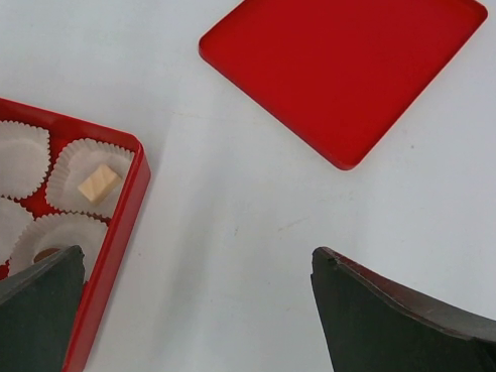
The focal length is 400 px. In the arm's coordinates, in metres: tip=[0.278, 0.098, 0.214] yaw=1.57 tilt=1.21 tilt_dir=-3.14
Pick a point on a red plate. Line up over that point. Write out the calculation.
Red plate: at (334, 46)
Going straight down, the gripper lands at: (200, 303)
Offset right in the image ≈ 0.139 m
Offset up in the image ≈ 0.255 m
Image right, in the arm's axes = (cos(yaw), sin(yaw)) = (cos(1.57), sin(1.57)) = (0.001, 1.000)
Image up, in the arm's axes = (-sin(yaw), cos(yaw)) = (-1.000, 0.001)
Move = offset right * image right + offset up * image up = 0.139 * (0.001, 1.000) + 0.255 * (-1.000, 0.001) = (-0.255, 0.139) m
Target = tip + move = (0.278, 0.098) + (-0.255, 0.139) = (0.023, 0.237) m
Length of the move = sqrt((-0.255)^2 + 0.139^2) = 0.290 m
Lined up before moving (within 0.02 m)? 0.290 >= 0.02, so no
